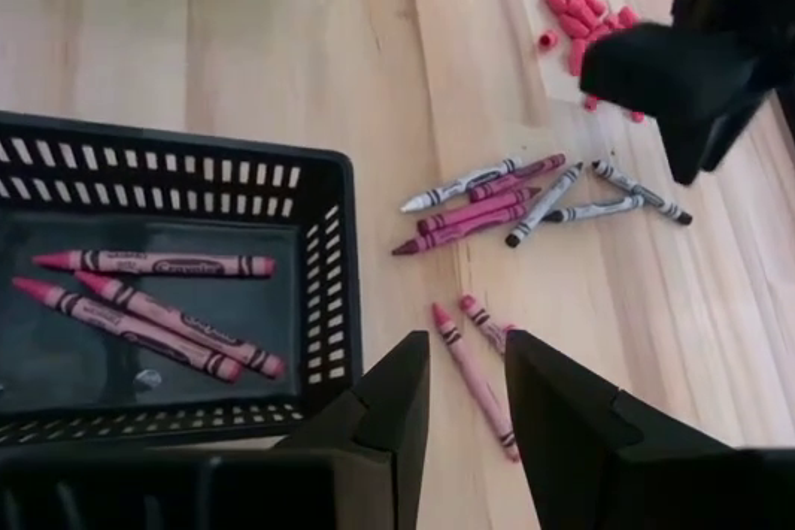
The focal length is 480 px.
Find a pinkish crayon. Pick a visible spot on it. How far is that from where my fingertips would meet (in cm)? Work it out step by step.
Where the fingertips would meet: at (472, 346), depth: about 10.9 cm
Pinkish crayon: at (149, 336), depth: about 19.7 cm
Ahead = object depth - fingertip depth = 19.7 - 10.9 = 8.8 cm
Right of the fingertips: about -12.4 cm
Down from the fingertips: about 1.1 cm
Straight-line distance = sqrt(ahead^2 + right^2 + down^2) = sqrt(8.8^2 + (-12.4)^2 + 1.1^2) = 15.2 cm
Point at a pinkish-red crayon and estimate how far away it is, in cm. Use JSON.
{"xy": [76, 260], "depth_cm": 19.6}
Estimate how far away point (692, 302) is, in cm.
34.1
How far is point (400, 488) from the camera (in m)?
0.061
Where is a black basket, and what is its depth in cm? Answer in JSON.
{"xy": [69, 185], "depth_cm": 19.2}
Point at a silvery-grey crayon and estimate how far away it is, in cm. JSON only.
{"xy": [530, 221], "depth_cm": 29.5}
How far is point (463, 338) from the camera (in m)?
0.262
